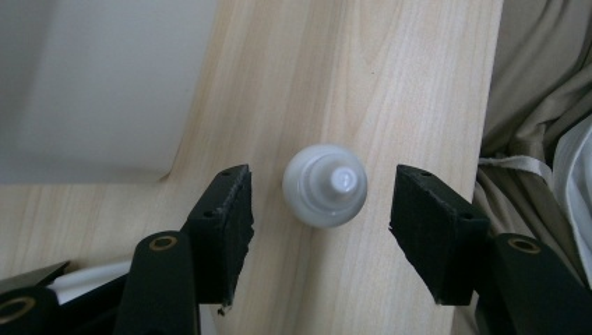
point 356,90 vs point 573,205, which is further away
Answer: Point 573,205
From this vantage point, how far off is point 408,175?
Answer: ~94 mm
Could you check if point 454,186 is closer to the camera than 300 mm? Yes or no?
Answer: Yes
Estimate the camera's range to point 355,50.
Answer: ~162 mm
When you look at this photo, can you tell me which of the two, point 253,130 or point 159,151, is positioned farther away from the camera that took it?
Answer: Point 253,130
